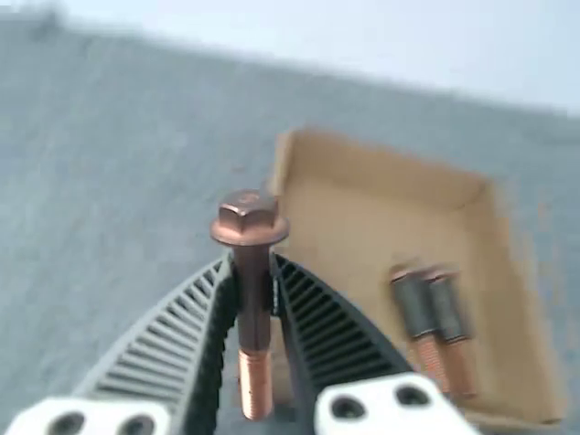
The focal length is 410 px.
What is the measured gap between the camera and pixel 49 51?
1.030 feet

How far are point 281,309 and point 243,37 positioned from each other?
0.968ft

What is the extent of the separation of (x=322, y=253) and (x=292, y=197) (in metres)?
0.044

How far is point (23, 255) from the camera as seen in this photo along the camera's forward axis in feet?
0.705

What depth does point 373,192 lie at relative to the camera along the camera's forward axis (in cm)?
28.7

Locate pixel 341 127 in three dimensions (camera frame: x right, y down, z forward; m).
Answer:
(0.041, -0.072, 0.330)

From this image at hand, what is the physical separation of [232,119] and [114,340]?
0.587ft

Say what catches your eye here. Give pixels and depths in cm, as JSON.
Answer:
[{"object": "copper bolt", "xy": [250, 313], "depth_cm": 11.5}]

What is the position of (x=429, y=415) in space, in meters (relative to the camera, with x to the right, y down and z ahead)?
(0.022, 0.031, 0.066)

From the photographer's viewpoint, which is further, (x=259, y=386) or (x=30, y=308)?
(x=30, y=308)

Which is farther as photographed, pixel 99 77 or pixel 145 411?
pixel 99 77

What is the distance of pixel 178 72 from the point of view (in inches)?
12.97

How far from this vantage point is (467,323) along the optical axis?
9.55 inches

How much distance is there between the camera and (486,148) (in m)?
0.352

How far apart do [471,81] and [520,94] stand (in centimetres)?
5.2

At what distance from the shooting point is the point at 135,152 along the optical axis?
0.272 m

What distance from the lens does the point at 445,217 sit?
0.955 feet

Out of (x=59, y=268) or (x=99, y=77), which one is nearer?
(x=59, y=268)
